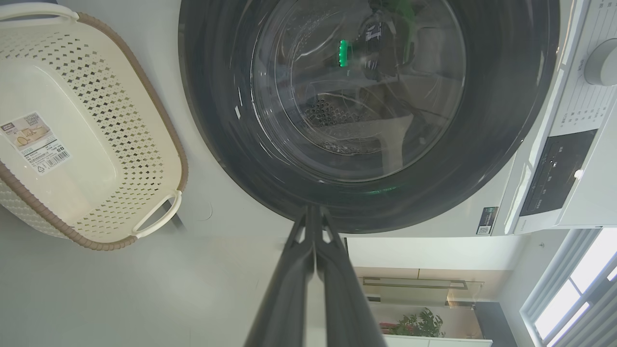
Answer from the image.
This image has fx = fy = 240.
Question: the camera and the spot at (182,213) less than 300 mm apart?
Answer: no

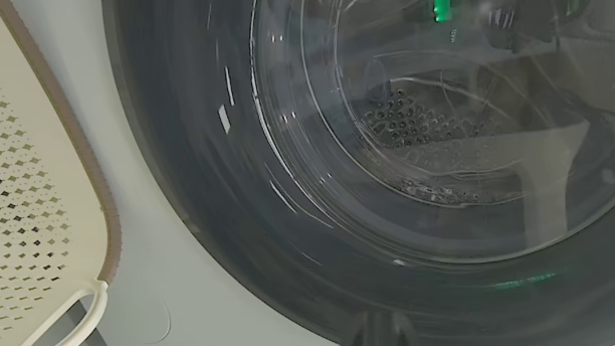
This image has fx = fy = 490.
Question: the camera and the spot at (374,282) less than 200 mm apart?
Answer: no

